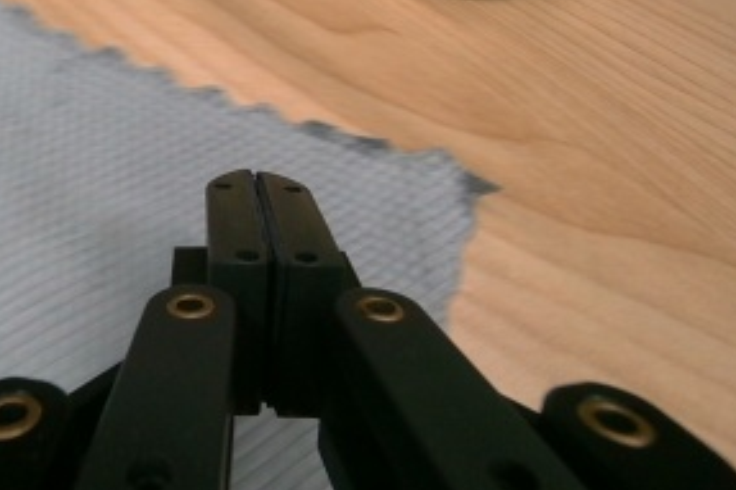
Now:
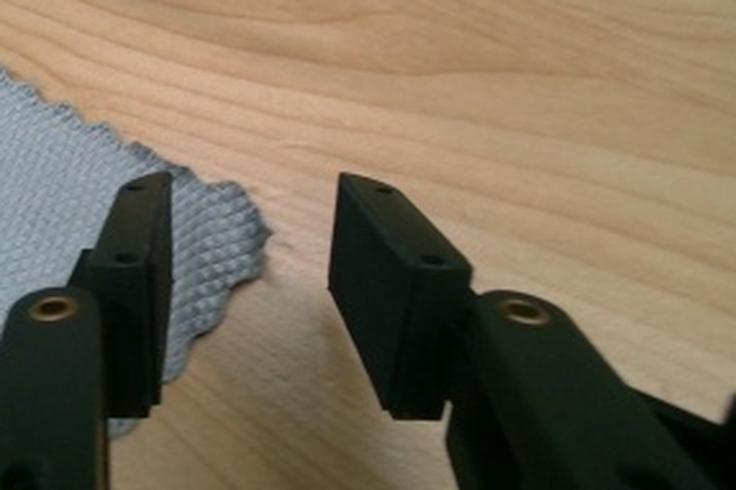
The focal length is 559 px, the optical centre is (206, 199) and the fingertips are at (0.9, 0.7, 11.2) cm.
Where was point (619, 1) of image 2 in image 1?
out of view
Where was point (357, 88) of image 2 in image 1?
[526, 231]
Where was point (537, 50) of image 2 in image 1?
[724, 232]
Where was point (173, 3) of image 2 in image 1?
[324, 68]
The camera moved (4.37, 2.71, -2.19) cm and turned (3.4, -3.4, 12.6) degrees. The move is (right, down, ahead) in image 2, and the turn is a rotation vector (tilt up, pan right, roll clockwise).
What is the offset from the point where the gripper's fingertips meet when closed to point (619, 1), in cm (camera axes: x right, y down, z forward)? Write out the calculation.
Match in image 1: out of view, so can't triangulate
Depth by eye ≈ 15.4 cm
Right of the camera = (x − centre x) × depth ÷ focal length = (619 − 206) × 15.4 ÷ 559 = 11.4 cm
Down from the camera = (y − centre y) × depth ÷ focal length = (1 − 199) × 15.4 ÷ 559 = -5.5 cm
Offset = (right, down, depth) − fingertips = (11.4, -5.5, 15.4) − (0.9, 0.7, 11.2) = (10.5, -6.2, 4.2) cm
Between the fingers? no
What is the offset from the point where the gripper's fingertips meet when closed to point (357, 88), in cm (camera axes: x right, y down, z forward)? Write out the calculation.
Match in image 1: (526, 231)
Lens distortion: small
With the camera's turn undone = (526, 231) rotated by (-3.4, 3.4, -12.6) degrees = (575, 189)
Disparity in x = 575 − 357 = 218 px
Pixels from centre = 575 − 206 = 369 px
Depth = (focal length × move right − pixels from centre × move ahead) ÷ disparity = (559 × 4.37 − 369 × (-2.19)) ÷ 218 = (2442.83 − (-808.11)) ÷ 218 = 3250.94 ÷ 218 = 14.9 cm
Right of the camera = (x − centre x) × depth ÷ focal length = (357 − 206) × 14.9 ÷ 559 = 4.0 cm
Down from the camera = (y − centre y) × depth ÷ focal length = (88 − 199) × 14.9 ÷ 559 = -3.0 cm
Offset = (right, down, depth) − fingertips = (4.0, -3.0, 14.9) − (0.9, 0.7, 11.2) = (3.1, -3.7, 3.7) cm
Between the fingers? no
